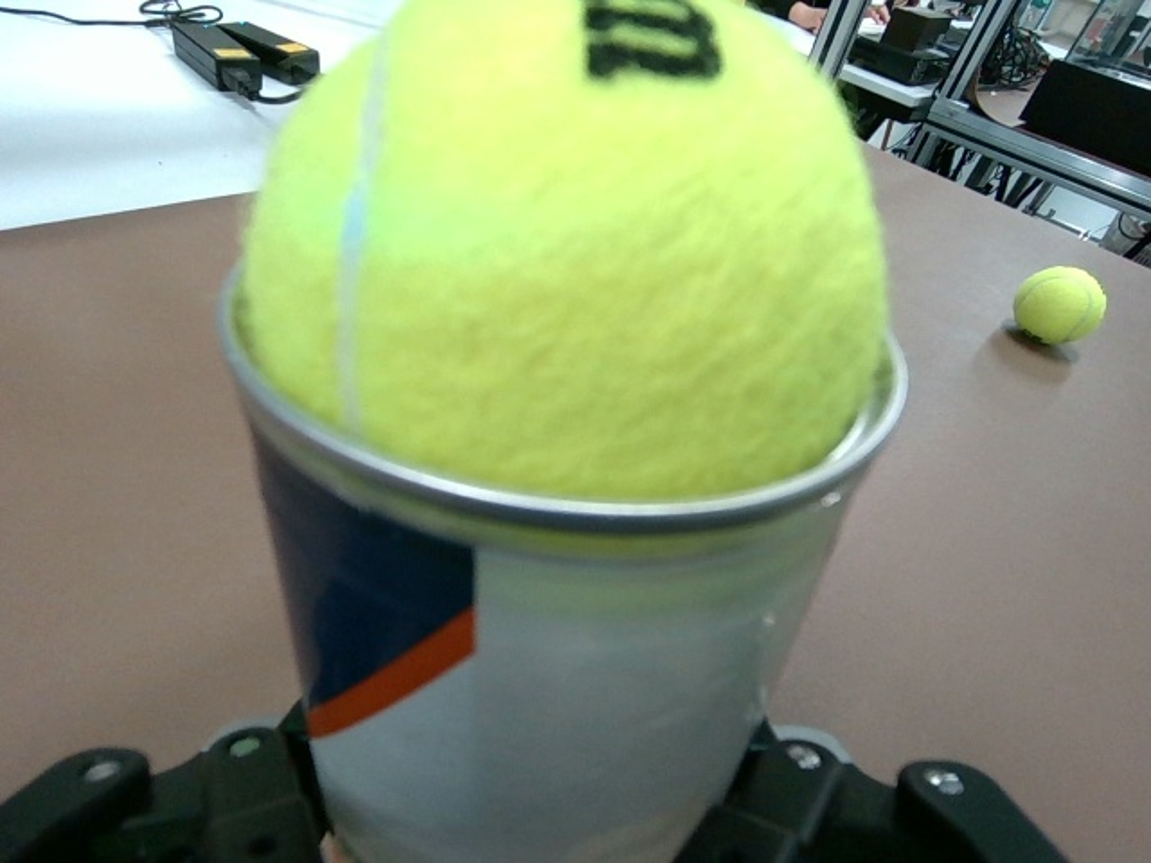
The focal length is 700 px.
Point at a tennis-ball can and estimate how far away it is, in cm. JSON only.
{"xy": [536, 675], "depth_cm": 7.7}
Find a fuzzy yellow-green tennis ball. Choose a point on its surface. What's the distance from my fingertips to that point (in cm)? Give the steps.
Where the fingertips would meet: at (537, 702), depth ≈ 16.4 cm
Fuzzy yellow-green tennis ball: at (565, 252), depth ≈ 6.3 cm
Ahead = object depth − fingertip depth = 6.3 − 16.4 = -10.1 cm
Right of the fingertips ≈ 0.9 cm
Down from the fingertips ≈ -7.9 cm
Straight-line distance = √(ahead² + right² + down²) = √((-10.1)² + 0.9² + (-7.9)²) = 12.9 cm
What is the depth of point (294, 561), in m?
0.08
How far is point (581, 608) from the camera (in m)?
0.07
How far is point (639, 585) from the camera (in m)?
0.07
